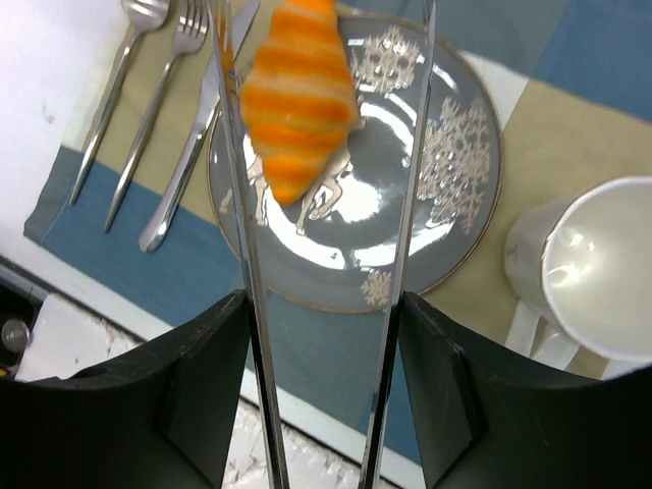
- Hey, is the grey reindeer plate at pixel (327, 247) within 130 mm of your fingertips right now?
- No
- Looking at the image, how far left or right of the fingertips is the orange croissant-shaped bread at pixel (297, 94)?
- 17 mm left
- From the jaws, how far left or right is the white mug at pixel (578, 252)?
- 175 mm right
